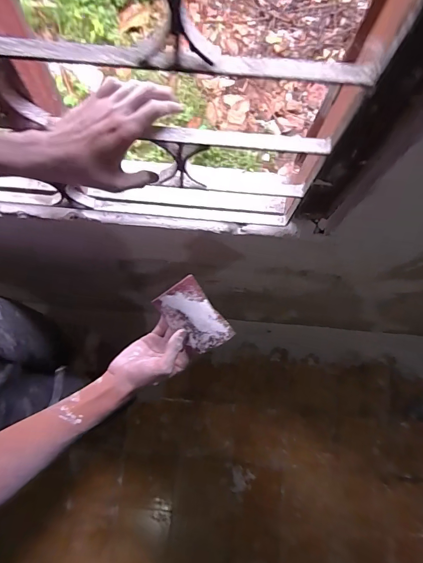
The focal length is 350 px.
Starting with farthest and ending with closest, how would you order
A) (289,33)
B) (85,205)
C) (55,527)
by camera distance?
1. (289,33)
2. (55,527)
3. (85,205)

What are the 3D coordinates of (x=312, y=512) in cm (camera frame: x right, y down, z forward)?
(36.9, 84.7, 123.0)

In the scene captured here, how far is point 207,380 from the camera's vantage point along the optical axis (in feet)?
4.459

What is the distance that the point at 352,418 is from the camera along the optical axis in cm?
133.0

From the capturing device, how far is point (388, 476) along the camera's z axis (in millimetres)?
1290

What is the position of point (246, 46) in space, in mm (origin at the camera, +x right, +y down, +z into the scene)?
(172, -1181, 1950)

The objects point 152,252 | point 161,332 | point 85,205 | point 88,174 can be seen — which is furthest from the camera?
point 152,252

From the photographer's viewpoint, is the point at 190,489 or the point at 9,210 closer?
the point at 9,210

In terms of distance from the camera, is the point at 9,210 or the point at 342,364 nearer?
the point at 9,210

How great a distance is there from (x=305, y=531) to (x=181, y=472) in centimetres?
49.1

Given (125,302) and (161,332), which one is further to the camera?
(125,302)

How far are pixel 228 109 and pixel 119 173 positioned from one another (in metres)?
1.602

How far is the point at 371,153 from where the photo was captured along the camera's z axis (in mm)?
458

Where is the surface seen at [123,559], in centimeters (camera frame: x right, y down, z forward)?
(-32.2, 102.5, 118.2)

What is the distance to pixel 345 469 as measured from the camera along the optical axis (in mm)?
1289

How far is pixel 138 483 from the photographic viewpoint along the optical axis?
124.8cm

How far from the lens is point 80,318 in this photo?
133.9 cm

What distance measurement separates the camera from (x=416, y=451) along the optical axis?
4.376ft

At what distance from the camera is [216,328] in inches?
18.59

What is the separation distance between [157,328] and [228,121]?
1578 millimetres

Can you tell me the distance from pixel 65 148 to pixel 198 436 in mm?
1170

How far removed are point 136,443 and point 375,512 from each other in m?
0.910

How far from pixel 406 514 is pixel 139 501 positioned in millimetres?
982
